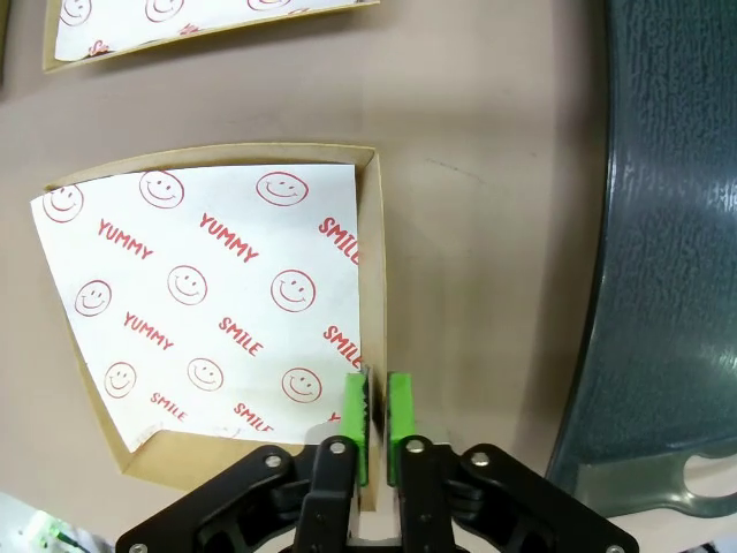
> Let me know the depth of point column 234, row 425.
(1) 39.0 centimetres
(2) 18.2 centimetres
2
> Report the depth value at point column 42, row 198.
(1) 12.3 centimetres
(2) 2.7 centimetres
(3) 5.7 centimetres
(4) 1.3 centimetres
1
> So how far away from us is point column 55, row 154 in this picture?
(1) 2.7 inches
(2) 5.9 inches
2
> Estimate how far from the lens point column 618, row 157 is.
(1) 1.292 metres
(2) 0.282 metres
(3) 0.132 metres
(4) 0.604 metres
3
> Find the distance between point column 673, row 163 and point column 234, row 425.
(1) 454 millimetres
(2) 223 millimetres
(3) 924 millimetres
2
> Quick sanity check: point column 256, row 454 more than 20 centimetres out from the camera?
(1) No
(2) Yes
1
